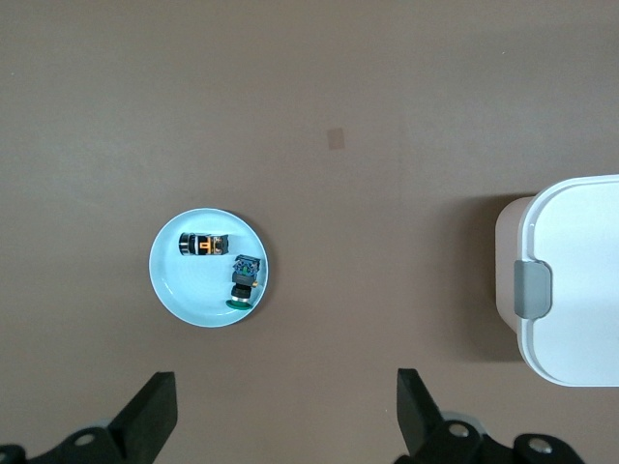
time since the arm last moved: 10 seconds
For this image, determine the depth of the spot at (205,244). (in millimetres)
548

Tell me the distance from the viewpoint to the surface at (385,92). (in millimetres)
543

The surface at (273,340) and the white lidded box at (581,280): distance in millimetres?
420

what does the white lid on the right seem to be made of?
smooth plastic

Need the farther of the white lidded box at (581,280) and the light blue plate at (174,290) from the camera.
light blue plate

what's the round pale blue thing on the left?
a plate or shallow dish

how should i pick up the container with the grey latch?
grip its sides, not the latch

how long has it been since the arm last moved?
it's been 10 seconds since the arm last moved.

